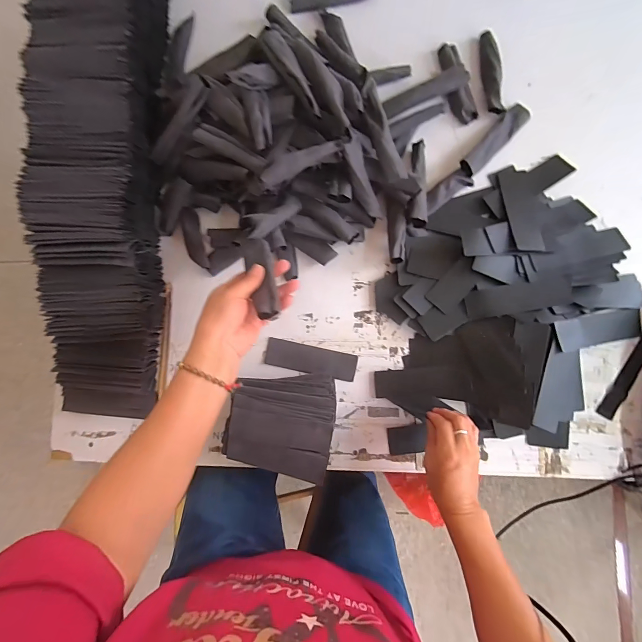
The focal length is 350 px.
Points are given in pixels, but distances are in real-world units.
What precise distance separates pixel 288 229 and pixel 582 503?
1.436 meters

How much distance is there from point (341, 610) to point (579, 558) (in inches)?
55.62

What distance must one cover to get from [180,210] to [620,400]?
2.538 feet

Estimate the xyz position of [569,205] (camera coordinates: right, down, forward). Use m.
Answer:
(0.410, -0.190, 0.579)

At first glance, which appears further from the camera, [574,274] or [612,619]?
[612,619]

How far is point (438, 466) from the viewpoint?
45.7cm

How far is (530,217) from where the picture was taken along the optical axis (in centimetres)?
56.4

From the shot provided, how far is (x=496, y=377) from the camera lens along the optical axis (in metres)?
0.534

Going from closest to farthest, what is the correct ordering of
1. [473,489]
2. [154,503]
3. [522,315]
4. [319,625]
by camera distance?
[319,625], [154,503], [473,489], [522,315]

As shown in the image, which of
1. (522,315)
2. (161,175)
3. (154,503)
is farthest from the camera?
(161,175)

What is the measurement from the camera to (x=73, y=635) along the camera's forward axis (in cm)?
22.3

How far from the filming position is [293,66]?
48.0 cm

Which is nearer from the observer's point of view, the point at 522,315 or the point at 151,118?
the point at 522,315

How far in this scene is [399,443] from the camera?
57.1 cm

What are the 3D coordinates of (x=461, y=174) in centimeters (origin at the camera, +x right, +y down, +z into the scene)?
(23.0, -24.1, 57.6)

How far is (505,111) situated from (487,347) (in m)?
0.398

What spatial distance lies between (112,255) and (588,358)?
2.468 ft

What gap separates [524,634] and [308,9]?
96.8cm

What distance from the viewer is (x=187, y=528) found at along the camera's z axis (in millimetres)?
557

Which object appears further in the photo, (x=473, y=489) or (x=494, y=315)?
(x=494, y=315)

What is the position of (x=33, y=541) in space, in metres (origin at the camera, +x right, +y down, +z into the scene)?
(-0.223, 0.172, 0.272)

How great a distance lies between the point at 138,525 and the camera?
1.053 ft

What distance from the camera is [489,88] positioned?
59.4cm
